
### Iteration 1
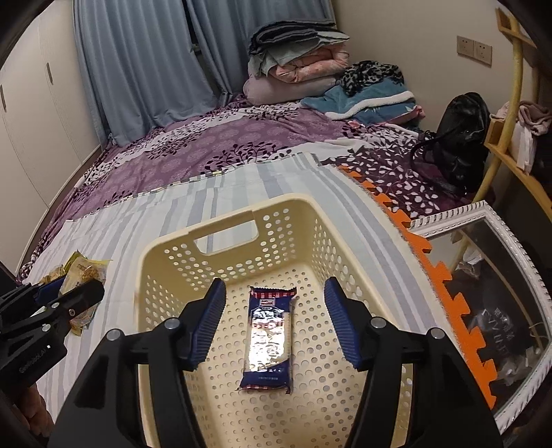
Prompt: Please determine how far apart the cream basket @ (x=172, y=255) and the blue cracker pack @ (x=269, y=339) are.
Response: About 13.8 cm

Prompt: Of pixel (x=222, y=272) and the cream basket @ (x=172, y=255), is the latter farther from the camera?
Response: No

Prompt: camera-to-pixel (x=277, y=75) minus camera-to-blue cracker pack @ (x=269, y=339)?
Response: About 74.7 cm

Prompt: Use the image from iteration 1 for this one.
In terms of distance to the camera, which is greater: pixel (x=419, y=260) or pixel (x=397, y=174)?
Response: Pixel (x=397, y=174)

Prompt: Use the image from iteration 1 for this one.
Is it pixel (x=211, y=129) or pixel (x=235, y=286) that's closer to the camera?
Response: Pixel (x=235, y=286)


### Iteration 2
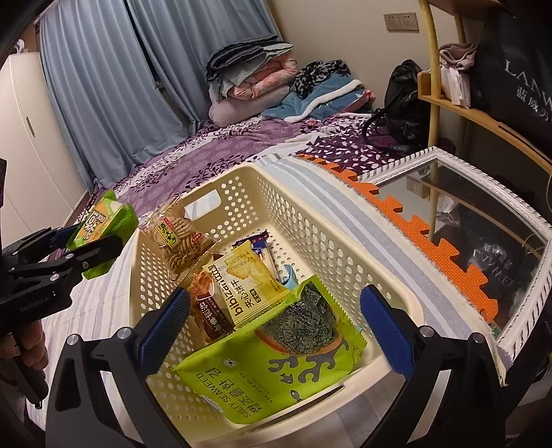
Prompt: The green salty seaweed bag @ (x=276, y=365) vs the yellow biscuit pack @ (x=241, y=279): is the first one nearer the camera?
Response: Yes

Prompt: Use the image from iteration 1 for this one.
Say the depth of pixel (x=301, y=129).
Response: About 79.2 cm

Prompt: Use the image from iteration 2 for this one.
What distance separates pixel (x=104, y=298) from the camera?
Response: About 32.9 cm

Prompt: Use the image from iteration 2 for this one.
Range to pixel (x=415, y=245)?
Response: About 23.2 cm

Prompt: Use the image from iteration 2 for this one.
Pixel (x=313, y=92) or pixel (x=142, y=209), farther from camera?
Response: Pixel (x=313, y=92)

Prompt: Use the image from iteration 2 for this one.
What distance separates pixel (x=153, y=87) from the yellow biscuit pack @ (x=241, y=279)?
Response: About 152.6 cm

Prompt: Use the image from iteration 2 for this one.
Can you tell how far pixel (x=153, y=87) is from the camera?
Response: About 102.3 cm

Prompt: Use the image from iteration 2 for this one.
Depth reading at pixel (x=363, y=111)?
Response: About 92.1 cm

